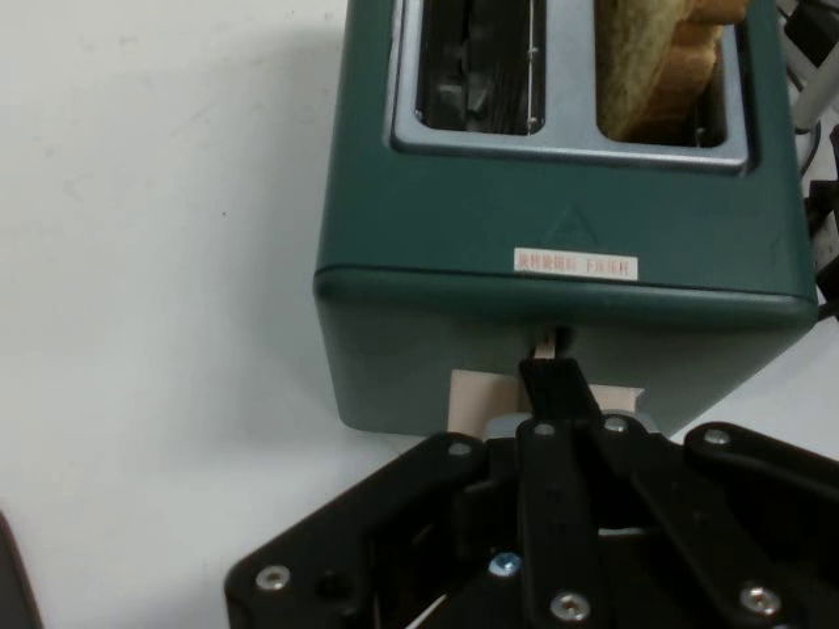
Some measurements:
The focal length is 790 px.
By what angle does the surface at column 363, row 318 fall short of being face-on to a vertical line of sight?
Approximately 90 deg
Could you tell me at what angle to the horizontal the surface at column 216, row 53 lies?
Approximately 0 deg
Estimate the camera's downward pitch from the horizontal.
Approximately 67 deg
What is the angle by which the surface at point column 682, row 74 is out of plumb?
Approximately 10 deg
